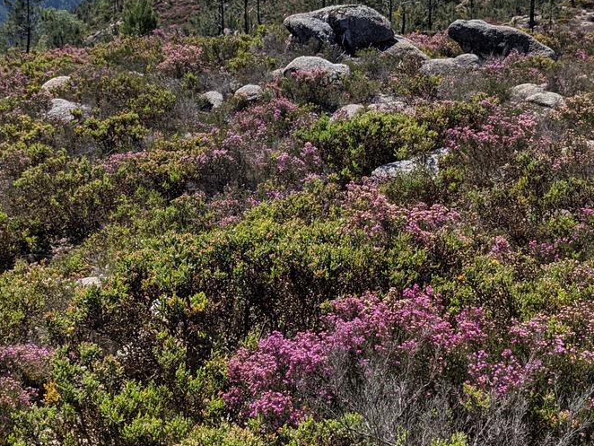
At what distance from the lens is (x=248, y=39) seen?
22.1 m

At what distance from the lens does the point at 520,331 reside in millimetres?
6124

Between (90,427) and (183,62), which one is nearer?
(90,427)

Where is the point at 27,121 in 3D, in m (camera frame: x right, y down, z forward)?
(-5.88, -2.21, 14.49)

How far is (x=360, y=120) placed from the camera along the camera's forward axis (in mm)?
12366

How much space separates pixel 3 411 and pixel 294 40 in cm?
1811

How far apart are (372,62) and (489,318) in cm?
1387

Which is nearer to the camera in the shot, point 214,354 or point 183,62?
point 214,354

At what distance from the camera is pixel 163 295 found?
7.09 meters

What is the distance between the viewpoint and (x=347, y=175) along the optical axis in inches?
449

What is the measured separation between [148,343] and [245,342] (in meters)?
0.99

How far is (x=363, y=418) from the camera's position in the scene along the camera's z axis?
520 centimetres

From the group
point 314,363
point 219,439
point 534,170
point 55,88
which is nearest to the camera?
point 219,439

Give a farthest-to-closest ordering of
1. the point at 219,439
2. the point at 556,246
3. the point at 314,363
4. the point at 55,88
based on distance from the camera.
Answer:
1. the point at 55,88
2. the point at 556,246
3. the point at 314,363
4. the point at 219,439

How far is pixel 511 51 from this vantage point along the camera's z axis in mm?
23285

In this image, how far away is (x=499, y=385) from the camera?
5.58 metres

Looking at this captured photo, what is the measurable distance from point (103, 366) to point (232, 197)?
18.0 ft

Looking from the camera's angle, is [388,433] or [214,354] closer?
[388,433]

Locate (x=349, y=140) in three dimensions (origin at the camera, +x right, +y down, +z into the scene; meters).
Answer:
(0.85, -1.44, 12.12)

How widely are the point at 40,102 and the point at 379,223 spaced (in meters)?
11.0

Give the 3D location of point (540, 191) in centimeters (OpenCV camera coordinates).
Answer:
(330, -46, 1014)

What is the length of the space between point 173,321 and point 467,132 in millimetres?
6843

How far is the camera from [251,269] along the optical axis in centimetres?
737
